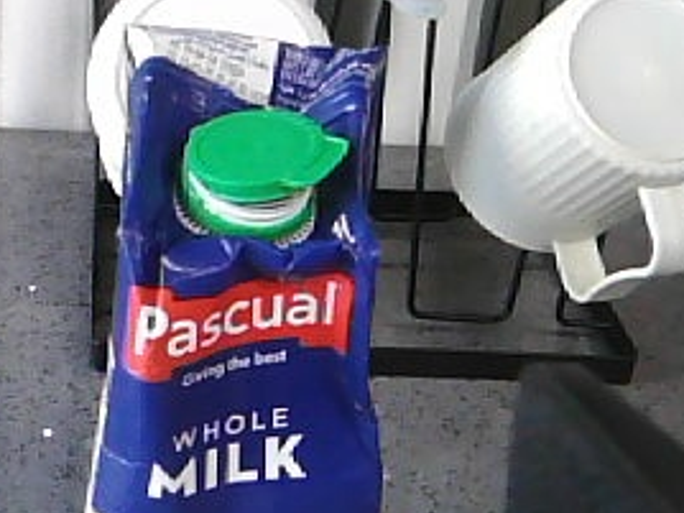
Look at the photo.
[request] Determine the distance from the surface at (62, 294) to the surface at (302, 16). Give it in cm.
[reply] 18.8 cm
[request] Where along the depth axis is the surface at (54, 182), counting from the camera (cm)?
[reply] 62.1 cm
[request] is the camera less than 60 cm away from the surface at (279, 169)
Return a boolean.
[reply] true
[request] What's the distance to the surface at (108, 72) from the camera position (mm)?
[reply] 418 mm
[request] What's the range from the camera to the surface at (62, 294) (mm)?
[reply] 542 mm
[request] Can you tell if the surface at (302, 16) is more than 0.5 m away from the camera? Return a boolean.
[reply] false
